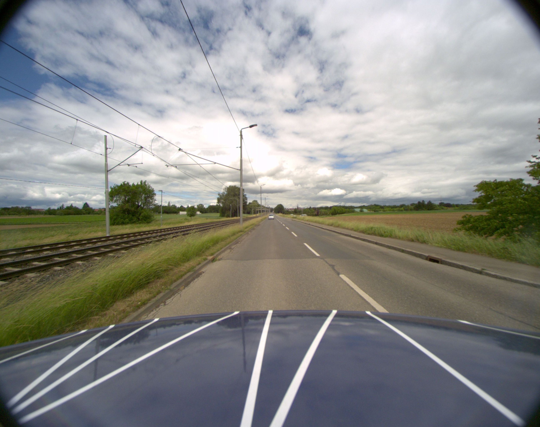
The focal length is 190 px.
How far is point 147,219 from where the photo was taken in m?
35.3

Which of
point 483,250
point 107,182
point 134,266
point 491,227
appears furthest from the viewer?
point 107,182

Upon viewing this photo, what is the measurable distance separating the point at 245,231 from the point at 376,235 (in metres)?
10.5

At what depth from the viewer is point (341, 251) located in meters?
8.29

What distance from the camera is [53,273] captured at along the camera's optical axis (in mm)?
5881

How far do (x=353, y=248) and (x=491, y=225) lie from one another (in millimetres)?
6305

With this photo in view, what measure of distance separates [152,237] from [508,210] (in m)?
20.8

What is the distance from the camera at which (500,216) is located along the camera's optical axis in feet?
33.0

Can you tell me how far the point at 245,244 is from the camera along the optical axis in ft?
35.6

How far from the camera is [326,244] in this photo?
10.4 meters

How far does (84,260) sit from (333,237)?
13.2 m

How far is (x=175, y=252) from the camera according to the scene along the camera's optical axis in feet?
17.9

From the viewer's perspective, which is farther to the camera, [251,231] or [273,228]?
[273,228]

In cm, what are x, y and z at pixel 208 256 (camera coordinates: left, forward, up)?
(241, 734, -157)

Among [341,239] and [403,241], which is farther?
[341,239]

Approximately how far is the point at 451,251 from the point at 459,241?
1.79ft

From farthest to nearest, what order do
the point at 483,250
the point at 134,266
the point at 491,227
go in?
the point at 491,227
the point at 483,250
the point at 134,266

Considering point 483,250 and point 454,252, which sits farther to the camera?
point 454,252

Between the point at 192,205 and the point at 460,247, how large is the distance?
59505 millimetres

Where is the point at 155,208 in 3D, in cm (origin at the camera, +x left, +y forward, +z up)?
(2382, 3921, 149)

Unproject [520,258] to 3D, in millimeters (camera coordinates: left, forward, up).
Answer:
(-7615, 5788, -1288)

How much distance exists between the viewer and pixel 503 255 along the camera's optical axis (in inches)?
240

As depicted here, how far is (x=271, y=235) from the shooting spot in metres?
14.5
